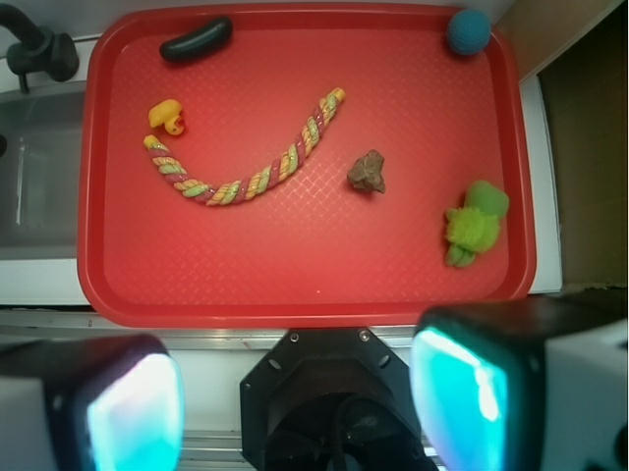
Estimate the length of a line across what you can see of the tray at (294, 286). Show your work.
Actual span ≈ 39.3 cm
Opposite edges: (83, 165), (527, 165)
Span in the image = 527 - 83 = 444 px
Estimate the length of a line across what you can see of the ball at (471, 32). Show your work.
Actual span ≈ 3.8 cm
Opposite edges: (446, 32), (490, 32)
Span in the image = 490 - 446 = 44 px
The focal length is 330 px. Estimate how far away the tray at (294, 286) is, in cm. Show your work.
Depth = focal length × actual span / span in the image = 330 × 39.3 / 444 = 29.2 cm
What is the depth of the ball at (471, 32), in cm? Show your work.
Depth = focal length × actual span / span in the image = 330 × 3.8 / 44 = 28.5 cm
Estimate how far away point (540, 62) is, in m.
0.246
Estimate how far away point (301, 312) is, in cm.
26.9
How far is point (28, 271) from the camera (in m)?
0.288
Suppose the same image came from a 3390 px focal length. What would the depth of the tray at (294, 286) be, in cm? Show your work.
Depth = focal length × actual span / span in the image = 3390 × 39.3 / 444 = 300.1 cm
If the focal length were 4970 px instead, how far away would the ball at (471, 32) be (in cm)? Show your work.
Depth = focal length × actual span / span in the image = 4970 × 3.8 / 44 = 429.2 cm
